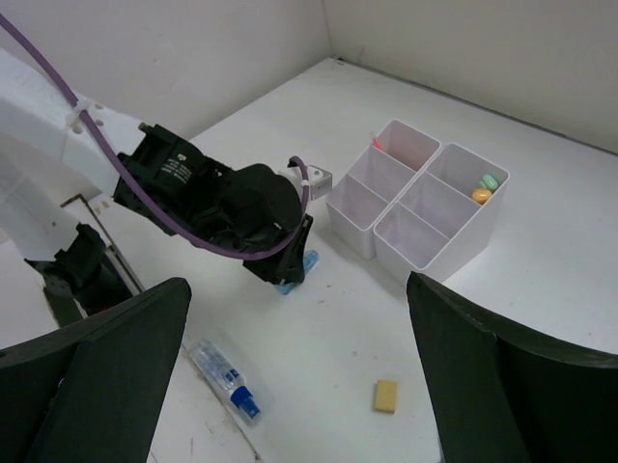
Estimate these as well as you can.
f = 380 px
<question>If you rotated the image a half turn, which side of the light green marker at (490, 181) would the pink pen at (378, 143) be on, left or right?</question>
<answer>Right.</answer>
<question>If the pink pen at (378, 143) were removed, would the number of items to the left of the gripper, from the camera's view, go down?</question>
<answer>No.</answer>
